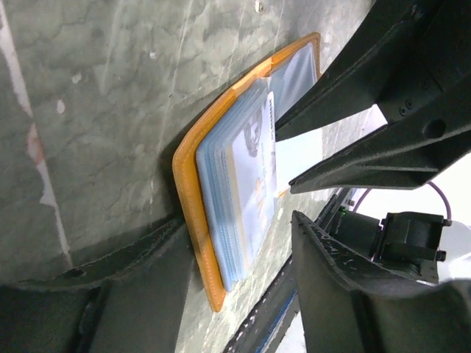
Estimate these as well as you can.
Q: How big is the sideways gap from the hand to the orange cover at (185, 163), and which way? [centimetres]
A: 2.0 centimeters to the left
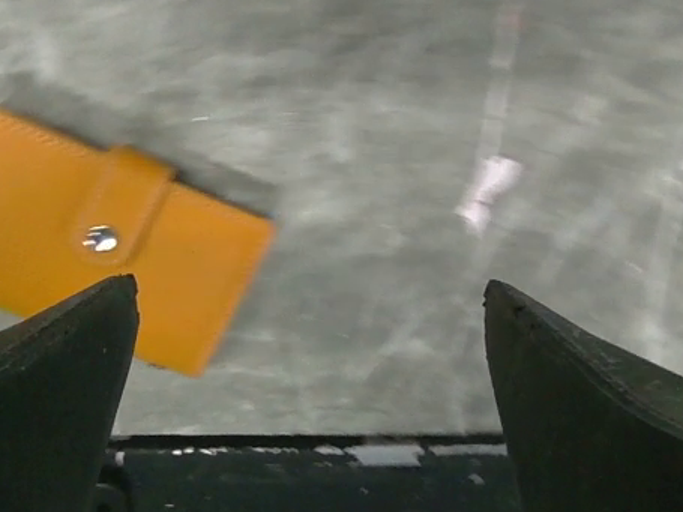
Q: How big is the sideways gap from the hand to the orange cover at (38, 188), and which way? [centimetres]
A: 9.2 centimeters to the left
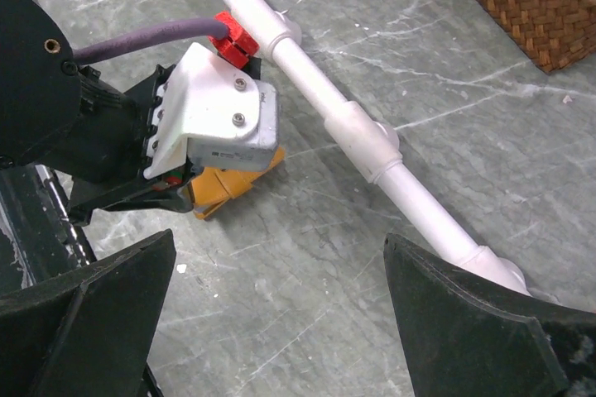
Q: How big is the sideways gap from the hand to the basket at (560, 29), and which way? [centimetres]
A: 22.3 centimeters to the right
